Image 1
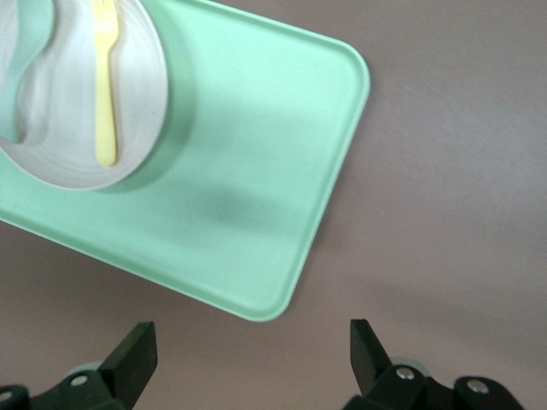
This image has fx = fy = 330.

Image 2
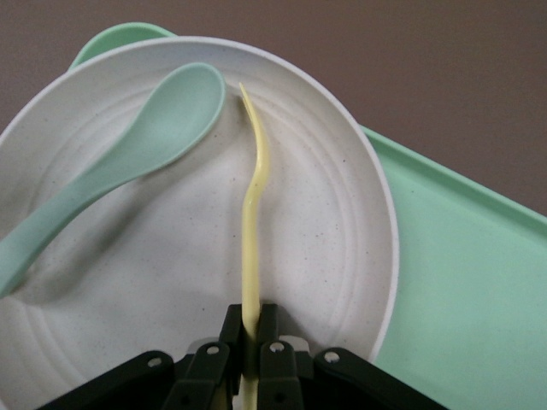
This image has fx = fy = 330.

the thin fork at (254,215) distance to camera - 15.4 centimetres
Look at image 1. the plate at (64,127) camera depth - 31.9 centimetres
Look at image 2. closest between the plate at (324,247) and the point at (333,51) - the plate at (324,247)
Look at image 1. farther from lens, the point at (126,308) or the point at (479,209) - the point at (126,308)
